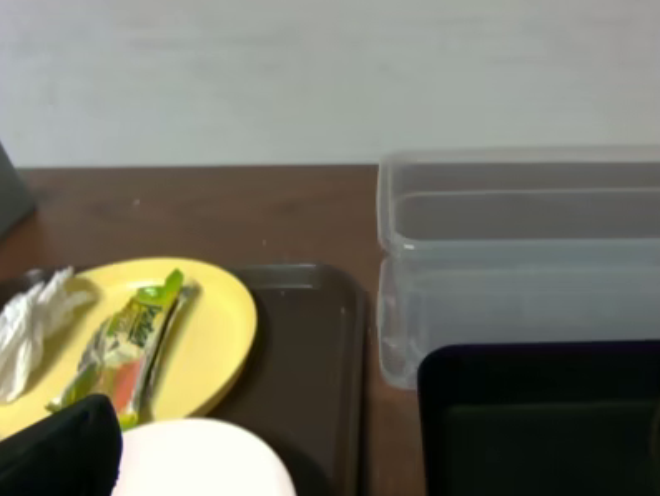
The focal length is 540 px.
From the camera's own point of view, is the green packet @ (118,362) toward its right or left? left
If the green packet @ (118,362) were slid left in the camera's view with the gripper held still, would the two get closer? no
